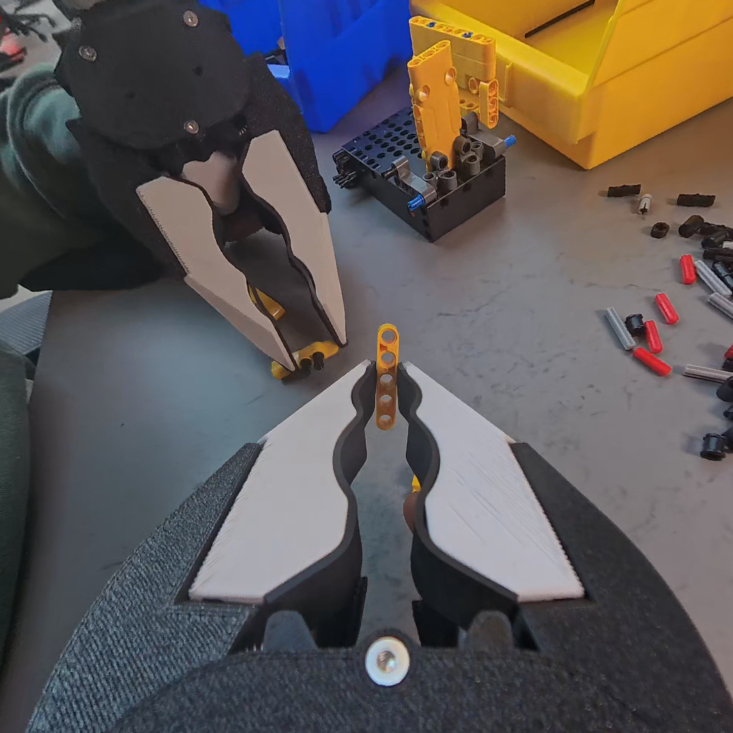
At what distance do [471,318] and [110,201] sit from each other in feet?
0.564

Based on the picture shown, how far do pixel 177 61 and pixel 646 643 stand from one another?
24.6cm

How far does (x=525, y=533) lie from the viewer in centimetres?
6.9

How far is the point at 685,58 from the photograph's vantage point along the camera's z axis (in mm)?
208

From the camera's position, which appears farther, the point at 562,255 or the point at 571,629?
the point at 562,255

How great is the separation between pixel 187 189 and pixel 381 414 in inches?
5.32

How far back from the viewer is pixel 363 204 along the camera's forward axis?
11.50 inches

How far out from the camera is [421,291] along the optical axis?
230 mm

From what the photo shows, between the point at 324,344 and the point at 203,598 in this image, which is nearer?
the point at 203,598

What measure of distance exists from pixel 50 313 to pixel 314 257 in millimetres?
249

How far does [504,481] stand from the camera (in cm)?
8.1

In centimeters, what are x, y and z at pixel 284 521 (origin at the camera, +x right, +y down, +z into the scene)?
(-1.5, 3.0, 7.4)

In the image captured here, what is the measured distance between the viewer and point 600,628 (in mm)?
53

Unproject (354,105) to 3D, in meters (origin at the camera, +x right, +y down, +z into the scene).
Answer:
(-0.008, -0.222, 0.370)

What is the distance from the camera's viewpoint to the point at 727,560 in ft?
0.395

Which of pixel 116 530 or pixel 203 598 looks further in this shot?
pixel 116 530

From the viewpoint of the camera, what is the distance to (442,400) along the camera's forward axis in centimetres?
10.9

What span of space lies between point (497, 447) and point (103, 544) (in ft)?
0.667

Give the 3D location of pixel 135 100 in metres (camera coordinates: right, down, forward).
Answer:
(-0.094, -0.108, 0.184)

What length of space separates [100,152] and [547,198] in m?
0.228

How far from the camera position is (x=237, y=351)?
9.69 inches
